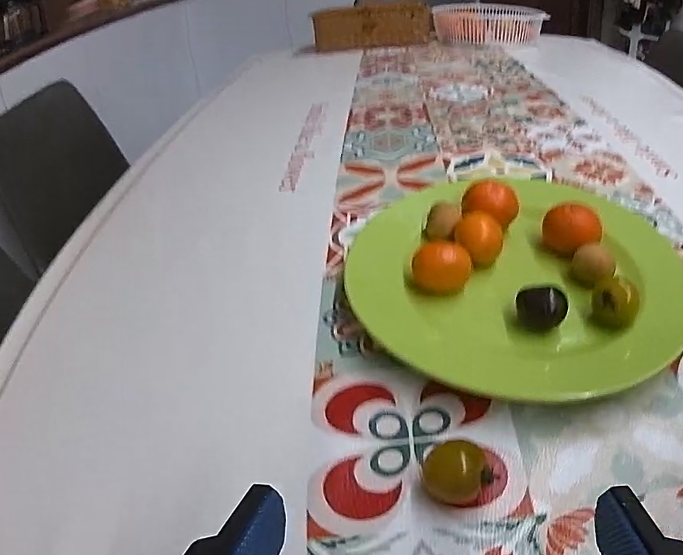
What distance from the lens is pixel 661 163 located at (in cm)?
42.6

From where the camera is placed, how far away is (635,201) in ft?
1.192

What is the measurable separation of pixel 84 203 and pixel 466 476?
107.2cm

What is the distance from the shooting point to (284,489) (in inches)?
8.17

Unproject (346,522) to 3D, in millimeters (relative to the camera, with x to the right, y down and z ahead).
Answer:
(-1, 105, 189)

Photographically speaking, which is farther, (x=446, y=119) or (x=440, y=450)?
(x=446, y=119)

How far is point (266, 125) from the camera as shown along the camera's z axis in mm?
632

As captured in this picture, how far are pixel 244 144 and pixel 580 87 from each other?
0.514 m

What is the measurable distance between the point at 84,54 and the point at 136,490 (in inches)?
53.62

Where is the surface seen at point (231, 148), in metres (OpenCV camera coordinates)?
(-0.141, -0.163, 0.579)

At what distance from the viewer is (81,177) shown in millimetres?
989

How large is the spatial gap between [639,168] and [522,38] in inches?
27.36

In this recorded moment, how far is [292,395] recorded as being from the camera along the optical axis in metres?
0.252

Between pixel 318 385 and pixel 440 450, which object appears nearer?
pixel 440 450

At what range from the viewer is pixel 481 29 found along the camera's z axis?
0.936 meters

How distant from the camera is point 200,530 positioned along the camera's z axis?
7.74 inches

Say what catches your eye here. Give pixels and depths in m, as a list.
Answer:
- green plate (485, 366): 0.225 m
- green tomato-like fruit (453, 471): 0.177 m
- long white table (150, 319): 0.331 m
- pink basket (489, 22): 0.924 m
- dark plum (539, 305): 0.241 m
- wicker box (371, 25): 0.975 m
